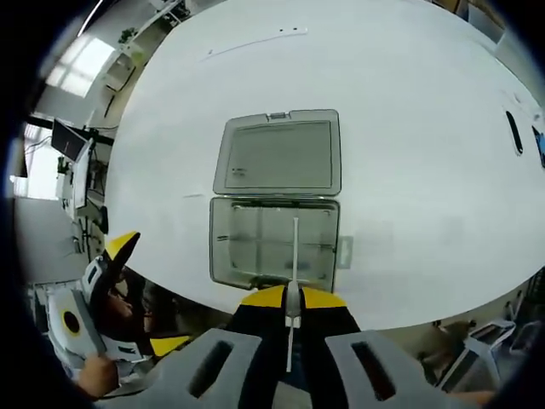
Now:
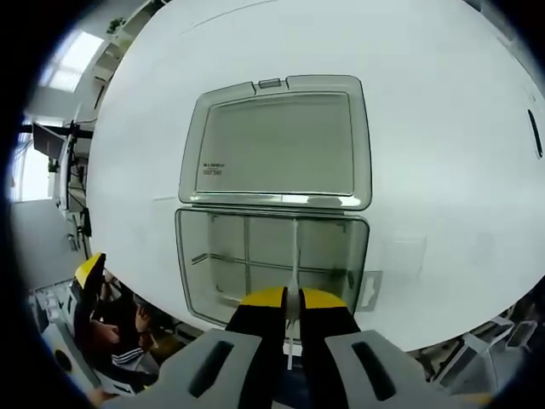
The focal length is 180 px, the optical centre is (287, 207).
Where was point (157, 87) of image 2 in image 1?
[185, 106]
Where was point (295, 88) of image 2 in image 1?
[295, 118]
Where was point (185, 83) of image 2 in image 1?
[211, 107]
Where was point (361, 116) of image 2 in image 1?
[337, 136]
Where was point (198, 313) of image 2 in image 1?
[218, 280]
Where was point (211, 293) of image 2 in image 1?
[228, 268]
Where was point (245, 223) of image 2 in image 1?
[259, 211]
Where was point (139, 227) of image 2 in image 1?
[166, 219]
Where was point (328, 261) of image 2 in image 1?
[318, 238]
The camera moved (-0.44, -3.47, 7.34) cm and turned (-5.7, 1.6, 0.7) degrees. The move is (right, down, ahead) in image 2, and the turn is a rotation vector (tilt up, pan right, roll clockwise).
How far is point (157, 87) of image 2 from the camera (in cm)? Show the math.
Match in image 1: (185, 106)
Lens distortion: too large to triangulate
Depth by eye ≈ 20.7 cm
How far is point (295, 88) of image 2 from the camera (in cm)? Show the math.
Match in image 1: (295, 118)
Lens distortion: too large to triangulate
Depth by eye ≈ 13.7 cm
